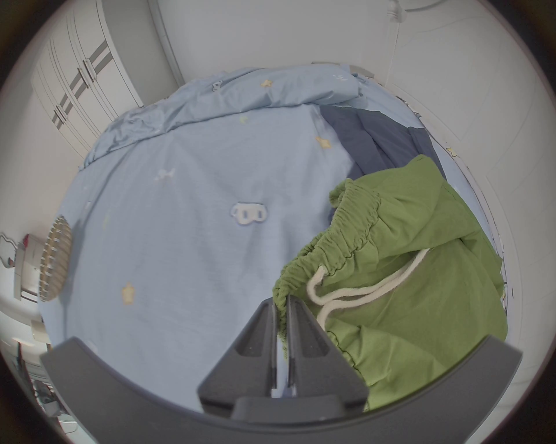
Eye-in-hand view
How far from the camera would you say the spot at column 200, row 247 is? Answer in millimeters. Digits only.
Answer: 186
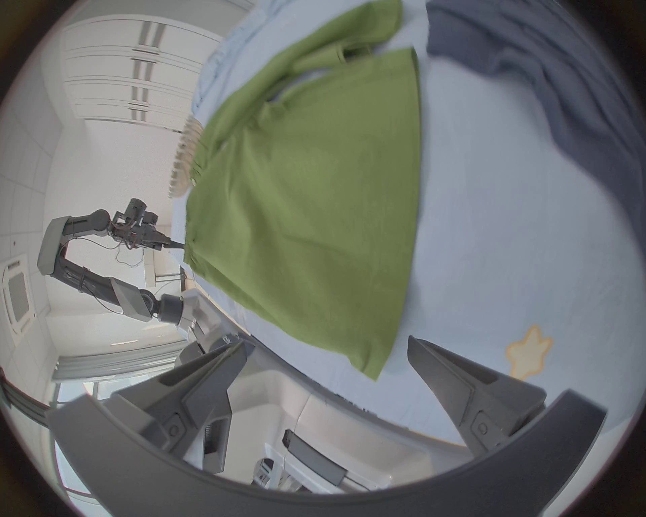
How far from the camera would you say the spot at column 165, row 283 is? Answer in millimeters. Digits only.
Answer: 2579
